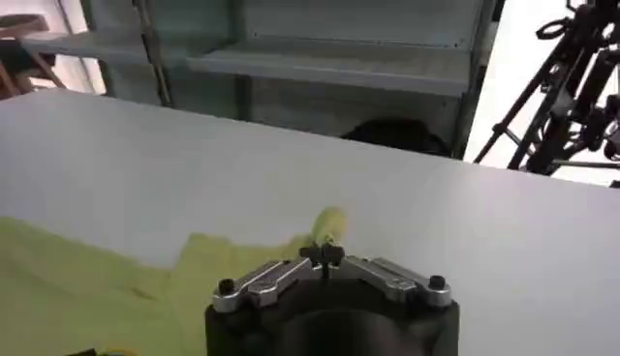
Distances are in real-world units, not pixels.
**Measure the straight-line distance from the spot at pixel (196,102) to the spot at pixel (532,195).**
158.0 centimeters

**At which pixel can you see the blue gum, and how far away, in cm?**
not in this picture

**Locate the grey metal shelving and estimate the distance from the camera (cm).**
(339,57), 102.9 centimeters

